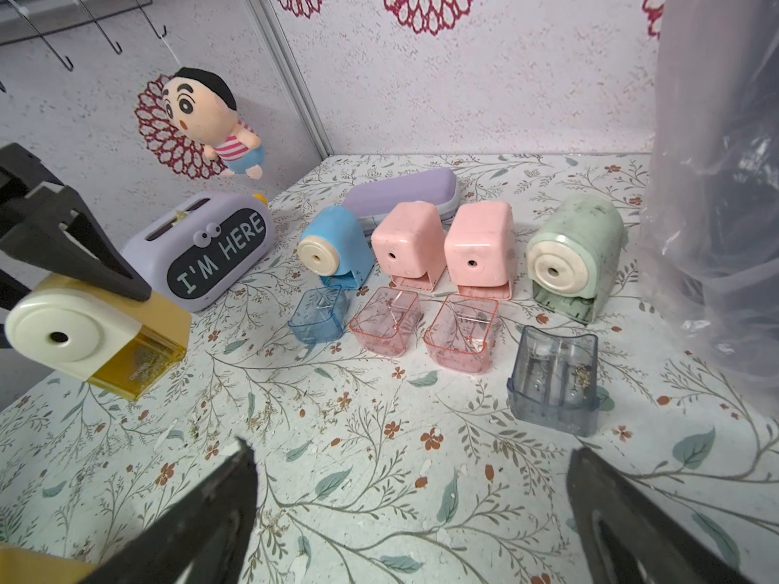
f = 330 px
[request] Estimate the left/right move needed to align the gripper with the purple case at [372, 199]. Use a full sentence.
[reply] Seen from the wrist camera, the purple case at [372, 199] is offset from the fingertips by 6.5 centimeters to the left.
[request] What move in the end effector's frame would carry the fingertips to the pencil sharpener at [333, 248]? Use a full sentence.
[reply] In the gripper frame, the offset from the fingertips to the pencil sharpener at [333, 248] is 9.3 centimeters to the left, 3.8 centimeters down and 27.7 centimeters forward.
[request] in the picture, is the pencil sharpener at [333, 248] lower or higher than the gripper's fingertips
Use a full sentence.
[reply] In the picture, the pencil sharpener at [333, 248] appears higher than the gripper's fingertips.
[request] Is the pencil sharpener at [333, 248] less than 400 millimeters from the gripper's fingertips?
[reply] Yes.
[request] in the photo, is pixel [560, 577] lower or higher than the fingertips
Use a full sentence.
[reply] Pixel [560, 577] is lower in the photo.
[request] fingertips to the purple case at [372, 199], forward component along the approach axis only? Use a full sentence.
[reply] The purple case at [372, 199] lies ahead of the gripper tips, along the gripper axis, by 40.5 centimeters.
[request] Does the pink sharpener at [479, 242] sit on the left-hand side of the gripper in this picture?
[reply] No.
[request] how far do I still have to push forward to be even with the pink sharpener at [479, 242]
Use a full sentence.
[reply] For the fingertips to be even with the pink sharpener at [479, 242], the arm must advance 20.5 centimeters.
